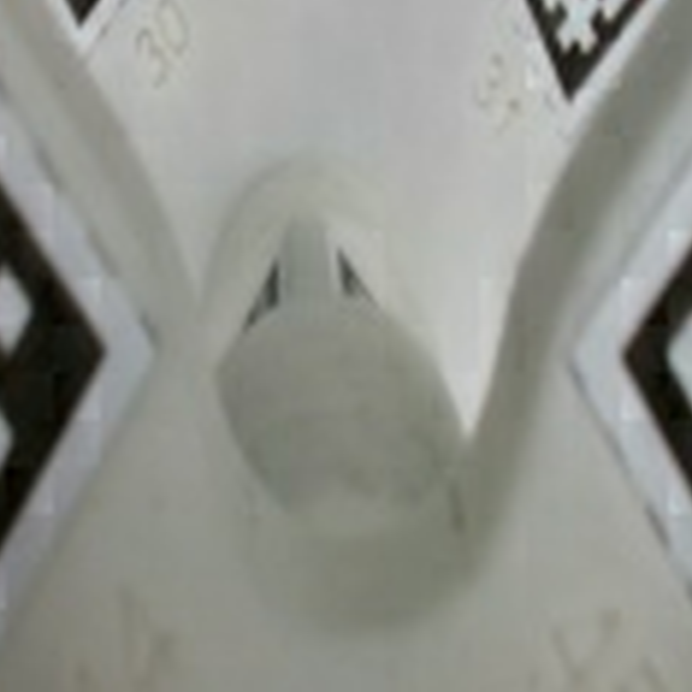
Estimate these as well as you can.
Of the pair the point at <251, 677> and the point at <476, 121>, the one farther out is the point at <476, 121>.
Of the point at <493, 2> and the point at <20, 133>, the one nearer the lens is the point at <20, 133>.
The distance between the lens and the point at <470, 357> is 18.2 centimeters.
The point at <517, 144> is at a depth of 17.5 centimeters.
